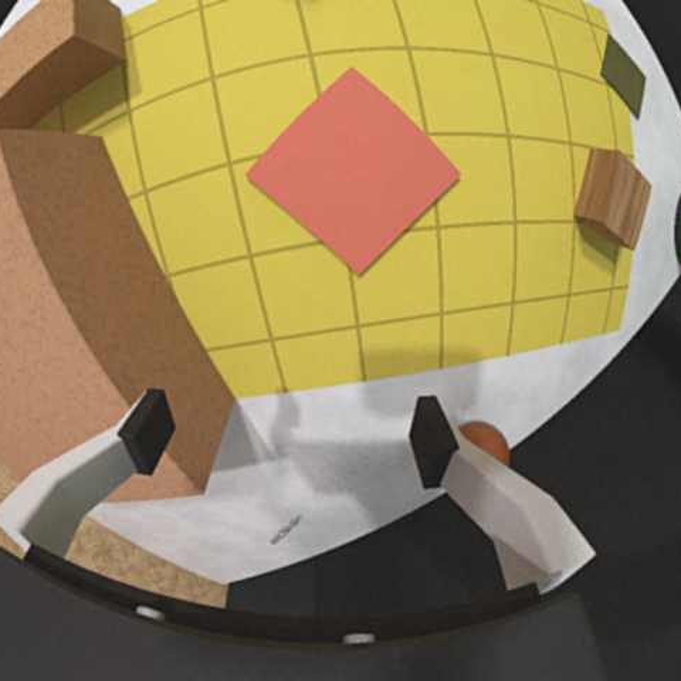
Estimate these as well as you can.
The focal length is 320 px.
What distance is the tile @ (353, 169) from the camera at?
Answer: 14.9 centimetres from the camera.
Using the camera on the wrist, should the hand be nudged up or down to point right at the tile @ (353, 169)?
Answer: Head up to aim at the tile @ (353, 169).
distance gripper fingertips→the block @ (613, 197)?
Answer: The block @ (613, 197) is 22.7 centimetres away.
